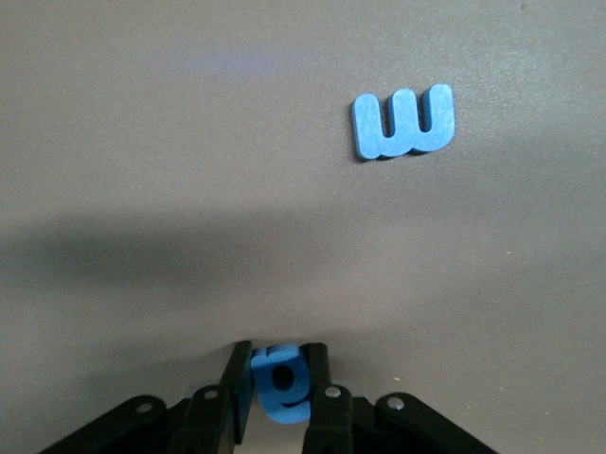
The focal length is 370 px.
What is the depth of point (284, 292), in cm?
15.4
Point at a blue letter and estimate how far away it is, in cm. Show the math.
Pixel: (407, 137)
Edges: (354, 128), (453, 115)
Apparent span = √((453 − 354)² + (128 − 115)²) = 100 px
Real span ≈ 3.7 cm
Distance = focal length × real span ÷ apparent span = 370 × 3.7 ÷ 100 = 13.7 cm
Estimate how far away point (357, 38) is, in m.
0.139
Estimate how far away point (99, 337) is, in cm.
15.8
